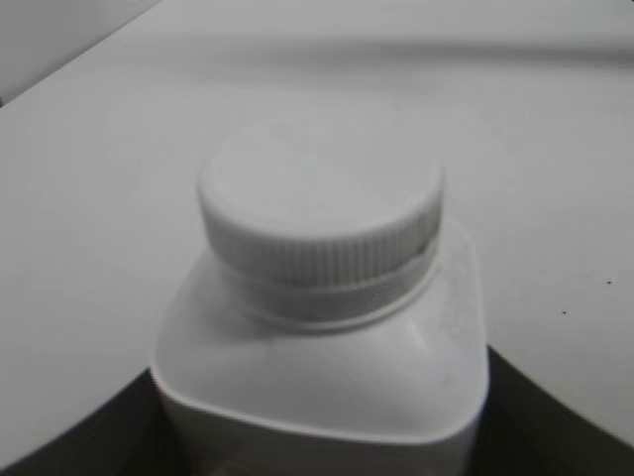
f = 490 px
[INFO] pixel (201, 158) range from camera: 28.0 centimeters
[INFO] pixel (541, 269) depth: 20.3 centimeters
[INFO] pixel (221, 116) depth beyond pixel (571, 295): 12.5 centimeters
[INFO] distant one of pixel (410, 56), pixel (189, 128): Pixel (410, 56)
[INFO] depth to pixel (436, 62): 36.4 centimeters
